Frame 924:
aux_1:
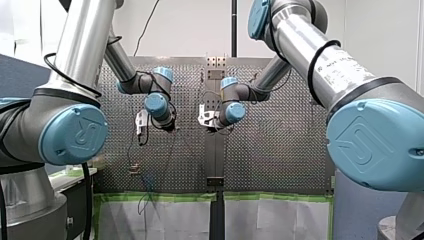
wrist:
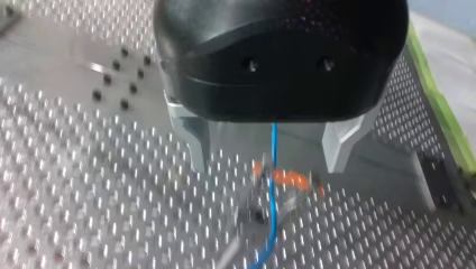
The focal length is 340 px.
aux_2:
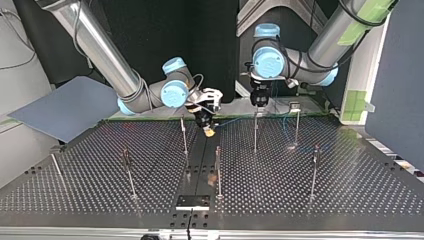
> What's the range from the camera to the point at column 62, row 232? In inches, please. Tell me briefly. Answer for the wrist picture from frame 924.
Looks like 10.9 in.
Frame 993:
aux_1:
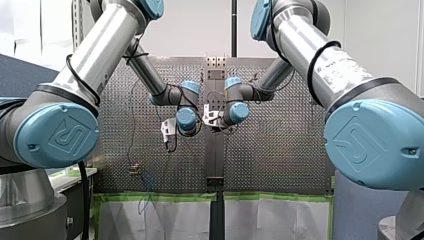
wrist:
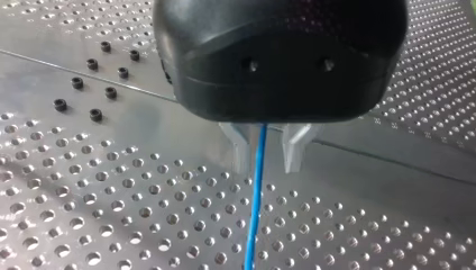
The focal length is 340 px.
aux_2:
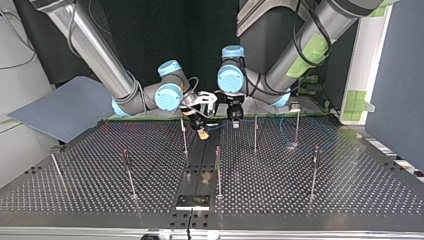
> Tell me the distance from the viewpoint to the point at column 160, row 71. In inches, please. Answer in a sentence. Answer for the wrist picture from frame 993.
I'd estimate 13.7 in.
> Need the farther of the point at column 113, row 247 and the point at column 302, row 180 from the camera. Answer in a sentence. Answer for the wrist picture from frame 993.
The point at column 302, row 180 is the farther one.
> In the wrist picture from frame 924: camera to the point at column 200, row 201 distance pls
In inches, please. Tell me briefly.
Somewhere near 13.3 in.
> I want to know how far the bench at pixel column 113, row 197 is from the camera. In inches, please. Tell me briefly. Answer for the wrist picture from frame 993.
About 9.7 in.
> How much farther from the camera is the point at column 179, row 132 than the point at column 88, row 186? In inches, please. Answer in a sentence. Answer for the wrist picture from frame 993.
My estimate is 2.1 in.
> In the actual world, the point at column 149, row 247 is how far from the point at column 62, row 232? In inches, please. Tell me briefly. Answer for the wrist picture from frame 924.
Estimated: 2.8 in.
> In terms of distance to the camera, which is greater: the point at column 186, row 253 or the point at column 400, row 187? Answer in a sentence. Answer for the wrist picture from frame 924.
The point at column 400, row 187 is farther.
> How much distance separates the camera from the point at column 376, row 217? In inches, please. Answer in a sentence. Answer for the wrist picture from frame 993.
The camera is 11.4 in from the point at column 376, row 217.
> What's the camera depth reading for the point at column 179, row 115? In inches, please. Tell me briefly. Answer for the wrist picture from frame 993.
Roughly 12.4 in.
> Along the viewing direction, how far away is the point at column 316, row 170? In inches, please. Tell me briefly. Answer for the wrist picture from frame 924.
Somewhere near 16.8 in.
